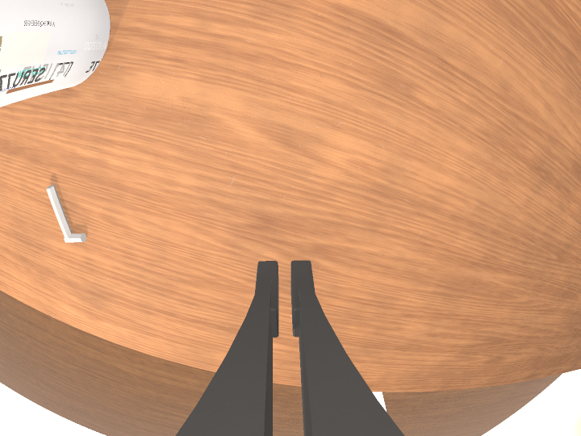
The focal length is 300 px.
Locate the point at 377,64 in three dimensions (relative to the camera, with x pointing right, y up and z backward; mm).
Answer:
(53, 95, -160)

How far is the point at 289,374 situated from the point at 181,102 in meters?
0.304

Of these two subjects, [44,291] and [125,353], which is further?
[125,353]

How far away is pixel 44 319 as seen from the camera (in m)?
1.426

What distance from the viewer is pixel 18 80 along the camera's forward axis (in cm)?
8.4

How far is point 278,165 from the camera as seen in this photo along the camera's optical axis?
19.2 cm

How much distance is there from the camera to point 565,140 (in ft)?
0.583

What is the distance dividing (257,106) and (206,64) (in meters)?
0.042

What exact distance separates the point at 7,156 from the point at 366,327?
0.383 metres

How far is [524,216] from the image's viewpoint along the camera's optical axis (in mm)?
216

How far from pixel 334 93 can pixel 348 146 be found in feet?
0.119

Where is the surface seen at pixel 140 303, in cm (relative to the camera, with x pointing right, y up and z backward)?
(-14.6, -8.3, -25.6)

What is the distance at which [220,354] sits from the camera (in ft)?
0.965

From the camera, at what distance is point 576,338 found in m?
0.365

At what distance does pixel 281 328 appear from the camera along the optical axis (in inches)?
10.69

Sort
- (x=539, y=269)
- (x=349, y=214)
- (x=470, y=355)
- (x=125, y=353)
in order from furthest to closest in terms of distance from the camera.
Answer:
(x=125, y=353)
(x=470, y=355)
(x=539, y=269)
(x=349, y=214)

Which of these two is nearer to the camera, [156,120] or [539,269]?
[156,120]
